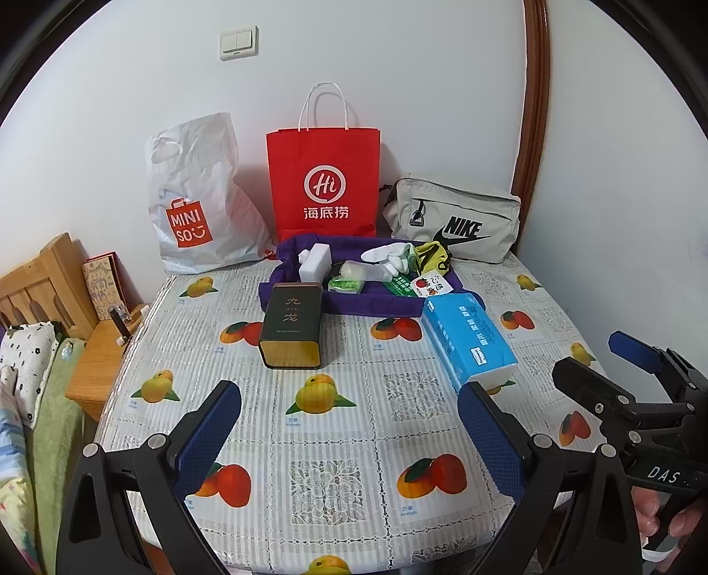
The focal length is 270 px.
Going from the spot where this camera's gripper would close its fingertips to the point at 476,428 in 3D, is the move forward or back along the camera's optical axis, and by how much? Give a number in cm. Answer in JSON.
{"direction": "back", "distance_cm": 3.9}

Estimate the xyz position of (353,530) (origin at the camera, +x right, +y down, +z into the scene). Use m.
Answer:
(0.004, 0.230, 0.210)

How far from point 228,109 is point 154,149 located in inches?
9.22

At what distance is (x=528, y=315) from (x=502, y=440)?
0.508 m

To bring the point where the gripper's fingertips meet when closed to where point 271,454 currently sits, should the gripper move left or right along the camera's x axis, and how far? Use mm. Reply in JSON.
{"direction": "left", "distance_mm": 90}

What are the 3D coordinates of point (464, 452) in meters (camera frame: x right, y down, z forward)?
(0.140, 0.177, 0.278)

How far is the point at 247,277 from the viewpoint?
532 millimetres

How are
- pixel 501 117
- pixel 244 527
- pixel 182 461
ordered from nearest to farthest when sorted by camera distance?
pixel 182 461 → pixel 244 527 → pixel 501 117

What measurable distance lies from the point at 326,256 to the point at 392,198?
0.285 m

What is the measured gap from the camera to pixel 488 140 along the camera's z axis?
59.9cm

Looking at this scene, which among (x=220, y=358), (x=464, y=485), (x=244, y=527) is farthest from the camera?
(x=220, y=358)

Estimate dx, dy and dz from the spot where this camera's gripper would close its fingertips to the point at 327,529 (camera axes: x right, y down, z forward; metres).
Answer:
(-0.022, 0.194, 0.080)

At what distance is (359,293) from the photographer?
480 millimetres

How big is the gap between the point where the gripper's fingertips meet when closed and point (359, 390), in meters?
0.234

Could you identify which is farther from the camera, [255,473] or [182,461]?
[255,473]

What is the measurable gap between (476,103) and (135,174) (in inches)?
36.82

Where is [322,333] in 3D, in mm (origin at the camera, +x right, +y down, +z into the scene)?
(-42, 40, 424)

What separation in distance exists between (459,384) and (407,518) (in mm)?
184

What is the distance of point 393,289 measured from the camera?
19.74 inches

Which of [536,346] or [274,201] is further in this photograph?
[274,201]

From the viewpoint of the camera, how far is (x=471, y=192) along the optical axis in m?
0.556

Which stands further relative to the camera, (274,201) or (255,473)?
(274,201)

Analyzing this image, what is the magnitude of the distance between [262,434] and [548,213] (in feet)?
2.903

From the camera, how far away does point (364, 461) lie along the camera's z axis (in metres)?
0.275

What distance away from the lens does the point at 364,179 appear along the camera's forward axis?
0.517 meters

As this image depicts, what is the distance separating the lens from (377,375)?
369mm

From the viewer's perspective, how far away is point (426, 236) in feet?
1.942
